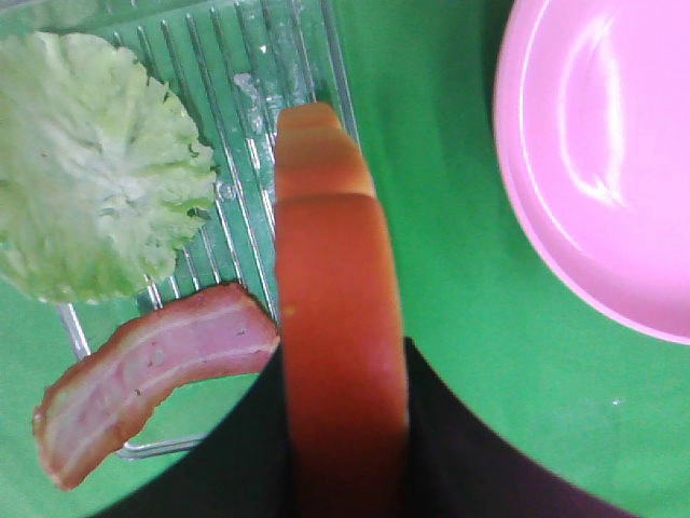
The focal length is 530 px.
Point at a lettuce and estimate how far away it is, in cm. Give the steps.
Location: (109, 177)
Endpoints: (107, 43), (107, 297)
Apparent size = 297 - 43 = 254 px
Actual size ≈ 11.1 cm
Depth = focal length × actual size / apparent size = 530 × 11.1 / 254 = 23.2 cm
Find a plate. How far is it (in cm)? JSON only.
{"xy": [593, 92], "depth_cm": 22.8}
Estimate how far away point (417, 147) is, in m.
0.244
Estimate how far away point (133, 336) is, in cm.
25.2
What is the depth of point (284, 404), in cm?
8.7
